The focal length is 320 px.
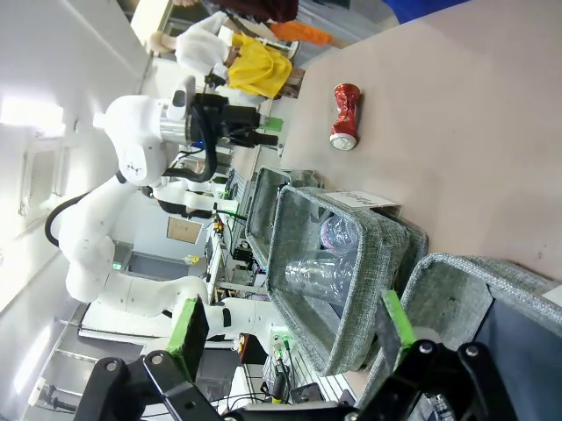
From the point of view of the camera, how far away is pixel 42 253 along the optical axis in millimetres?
2506

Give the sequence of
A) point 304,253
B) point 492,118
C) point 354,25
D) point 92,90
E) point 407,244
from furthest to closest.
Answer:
point 92,90, point 354,25, point 304,253, point 407,244, point 492,118

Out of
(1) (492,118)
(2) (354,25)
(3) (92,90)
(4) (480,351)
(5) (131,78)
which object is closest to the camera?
(4) (480,351)

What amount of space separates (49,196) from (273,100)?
233.0 cm

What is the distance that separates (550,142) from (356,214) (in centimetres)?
23.2

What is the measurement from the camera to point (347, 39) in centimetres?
195.3

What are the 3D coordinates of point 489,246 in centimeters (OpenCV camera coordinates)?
(21.0, 3.0, 27.6)

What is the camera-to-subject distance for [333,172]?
66.1cm

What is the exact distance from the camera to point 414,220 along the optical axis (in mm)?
398

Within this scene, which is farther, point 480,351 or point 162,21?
point 162,21

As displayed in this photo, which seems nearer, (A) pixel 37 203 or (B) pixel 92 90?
(A) pixel 37 203

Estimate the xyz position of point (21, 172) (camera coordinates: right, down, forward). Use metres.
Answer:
(-2.099, -0.359, 1.947)

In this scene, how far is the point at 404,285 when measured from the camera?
0.371 metres

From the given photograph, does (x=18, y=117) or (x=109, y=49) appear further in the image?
(x=109, y=49)

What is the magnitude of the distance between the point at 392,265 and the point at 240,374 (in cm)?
99.8

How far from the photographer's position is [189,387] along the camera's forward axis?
0.298 ft

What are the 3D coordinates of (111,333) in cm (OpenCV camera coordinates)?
(-204.7, 139.9, 327.2)

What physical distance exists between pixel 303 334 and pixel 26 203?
2.761 m

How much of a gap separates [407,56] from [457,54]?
4.84 inches

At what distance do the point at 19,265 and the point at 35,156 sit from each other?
94.6cm

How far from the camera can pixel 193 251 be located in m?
3.518

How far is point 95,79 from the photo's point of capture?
3.056 m

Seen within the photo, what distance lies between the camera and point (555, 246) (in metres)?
0.202
